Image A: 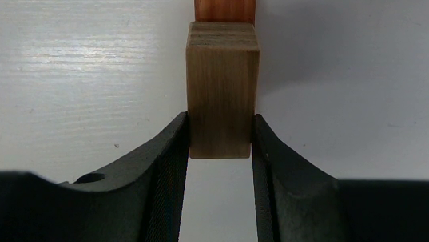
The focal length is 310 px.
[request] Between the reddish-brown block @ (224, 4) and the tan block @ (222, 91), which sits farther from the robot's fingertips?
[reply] reddish-brown block
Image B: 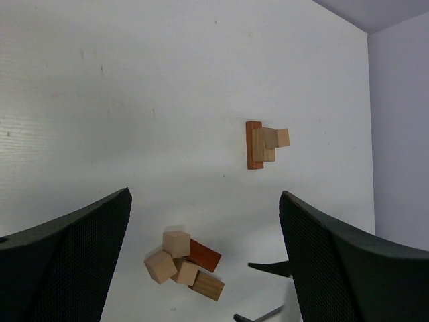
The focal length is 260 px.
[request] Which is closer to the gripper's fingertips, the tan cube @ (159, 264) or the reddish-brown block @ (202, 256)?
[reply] tan cube
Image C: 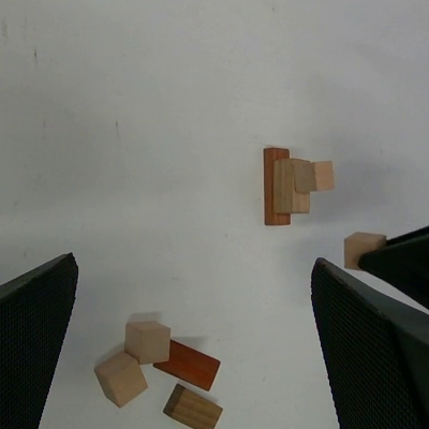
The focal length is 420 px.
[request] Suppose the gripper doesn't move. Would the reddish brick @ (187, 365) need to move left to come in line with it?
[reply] no
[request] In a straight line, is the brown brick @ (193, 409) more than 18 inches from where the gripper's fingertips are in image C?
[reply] no
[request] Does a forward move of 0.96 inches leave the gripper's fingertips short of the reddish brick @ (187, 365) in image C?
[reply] yes
